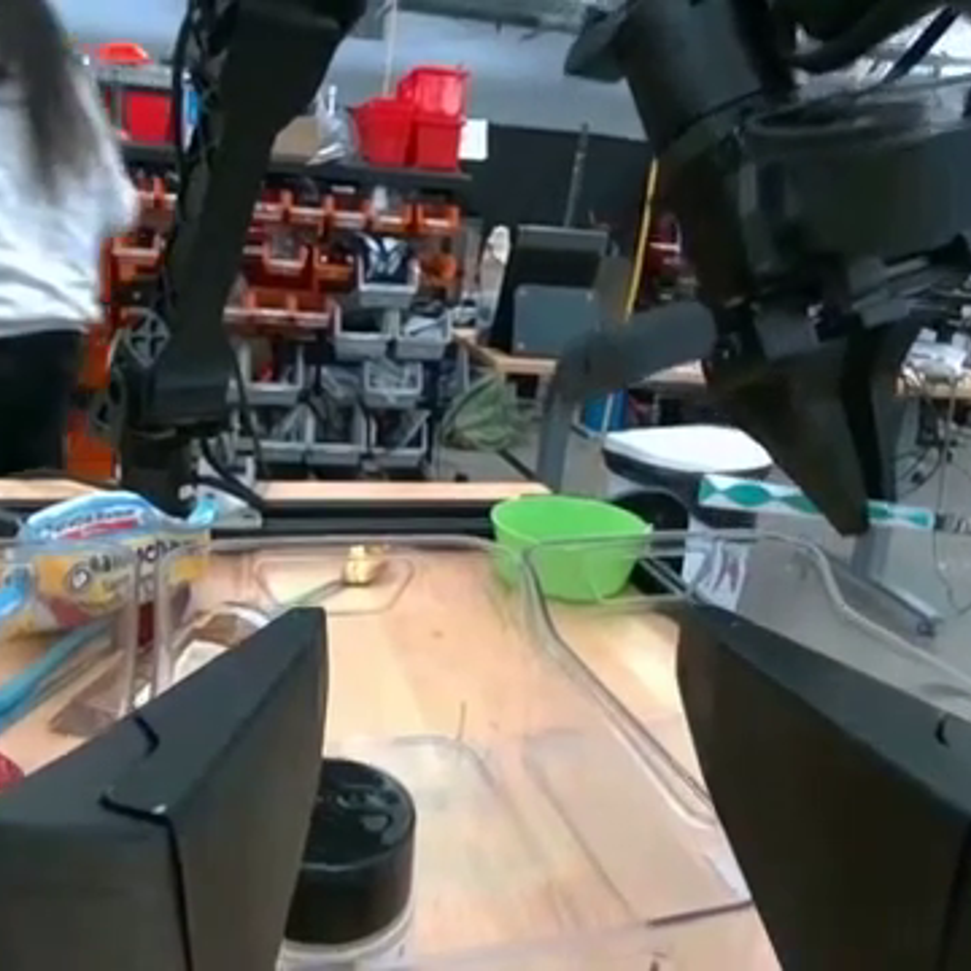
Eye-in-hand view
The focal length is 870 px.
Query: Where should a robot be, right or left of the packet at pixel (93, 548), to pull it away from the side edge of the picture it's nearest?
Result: right
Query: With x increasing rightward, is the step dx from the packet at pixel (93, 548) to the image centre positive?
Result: yes
